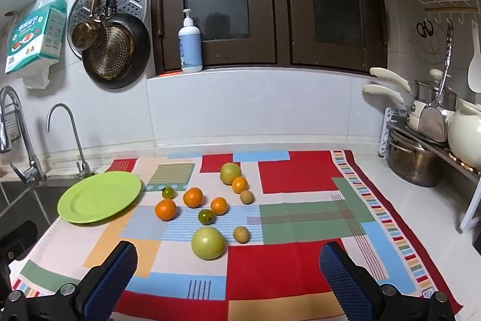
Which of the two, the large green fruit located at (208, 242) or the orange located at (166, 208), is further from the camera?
The orange, it's more distant.
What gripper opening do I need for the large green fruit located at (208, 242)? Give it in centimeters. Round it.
roughly 5 centimeters
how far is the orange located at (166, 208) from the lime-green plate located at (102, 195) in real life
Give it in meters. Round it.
My estimate is 0.21 meters.
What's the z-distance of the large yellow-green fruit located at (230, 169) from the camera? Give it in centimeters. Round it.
Its depth is about 49 centimeters.
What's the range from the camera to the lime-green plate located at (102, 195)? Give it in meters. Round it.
0.48 meters.
